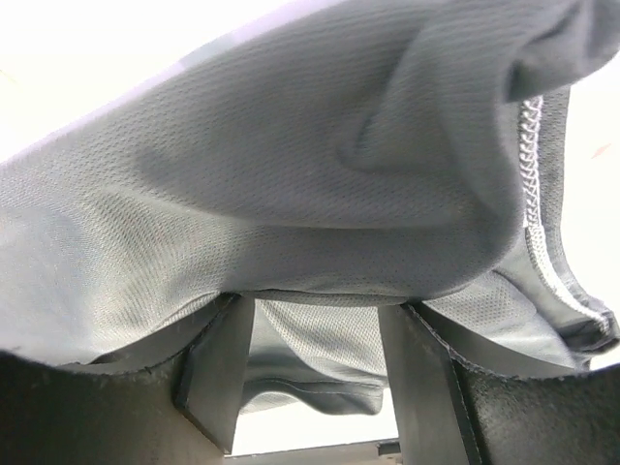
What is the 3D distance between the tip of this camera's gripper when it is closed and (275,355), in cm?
5.3

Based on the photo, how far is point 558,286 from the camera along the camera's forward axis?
134 mm

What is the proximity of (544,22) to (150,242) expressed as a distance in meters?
0.111

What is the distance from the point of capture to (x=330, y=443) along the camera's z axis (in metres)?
0.383

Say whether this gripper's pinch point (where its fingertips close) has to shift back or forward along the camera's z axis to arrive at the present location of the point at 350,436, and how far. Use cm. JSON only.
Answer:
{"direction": "forward", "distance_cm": 21.2}

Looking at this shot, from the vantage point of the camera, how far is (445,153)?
92 millimetres

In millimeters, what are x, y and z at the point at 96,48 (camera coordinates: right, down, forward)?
(-47, -40, 79)

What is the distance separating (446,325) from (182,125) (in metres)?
0.078

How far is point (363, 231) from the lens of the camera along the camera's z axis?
0.112 m

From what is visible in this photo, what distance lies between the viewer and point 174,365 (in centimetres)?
6.7

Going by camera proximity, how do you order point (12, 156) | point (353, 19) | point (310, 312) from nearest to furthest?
1. point (353, 19)
2. point (12, 156)
3. point (310, 312)

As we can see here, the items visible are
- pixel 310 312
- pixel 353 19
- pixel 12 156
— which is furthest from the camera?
pixel 310 312

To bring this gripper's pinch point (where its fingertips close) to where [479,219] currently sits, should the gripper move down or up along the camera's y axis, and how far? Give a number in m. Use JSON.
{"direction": "up", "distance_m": 0.023}

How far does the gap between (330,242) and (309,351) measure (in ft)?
0.206

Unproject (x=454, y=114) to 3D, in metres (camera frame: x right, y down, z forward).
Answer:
(0.030, -0.027, 0.084)

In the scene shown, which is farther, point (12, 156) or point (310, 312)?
point (310, 312)

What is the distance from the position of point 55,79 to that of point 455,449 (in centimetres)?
11.3

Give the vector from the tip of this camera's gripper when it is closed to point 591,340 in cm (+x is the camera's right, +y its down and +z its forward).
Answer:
(11.3, 2.3, 0.3)

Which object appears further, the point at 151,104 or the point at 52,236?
the point at 52,236

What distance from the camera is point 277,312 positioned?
0.487 feet

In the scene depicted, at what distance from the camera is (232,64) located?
0.253ft

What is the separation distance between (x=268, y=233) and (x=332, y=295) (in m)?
0.031

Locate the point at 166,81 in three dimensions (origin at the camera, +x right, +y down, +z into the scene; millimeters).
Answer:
(-32, -33, 81)

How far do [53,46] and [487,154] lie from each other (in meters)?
0.098

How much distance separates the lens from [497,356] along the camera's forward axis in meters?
0.072

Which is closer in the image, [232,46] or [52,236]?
[232,46]

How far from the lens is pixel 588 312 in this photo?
14.5 cm
